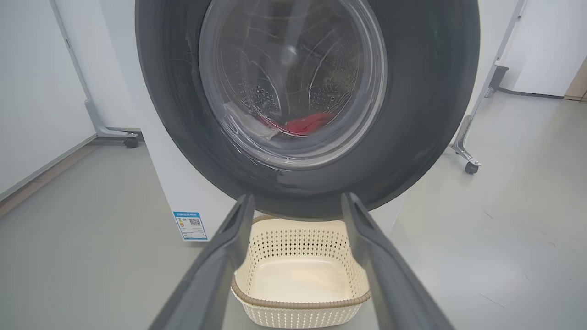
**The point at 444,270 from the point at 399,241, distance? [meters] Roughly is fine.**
~0.12 metres

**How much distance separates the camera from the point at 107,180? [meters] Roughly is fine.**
~0.75 metres

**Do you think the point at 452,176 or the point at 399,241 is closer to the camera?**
the point at 399,241

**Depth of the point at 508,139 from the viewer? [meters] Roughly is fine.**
~1.35 metres

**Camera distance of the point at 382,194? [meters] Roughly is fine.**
~0.34 metres

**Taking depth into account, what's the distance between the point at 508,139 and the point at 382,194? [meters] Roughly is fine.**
~1.57 metres

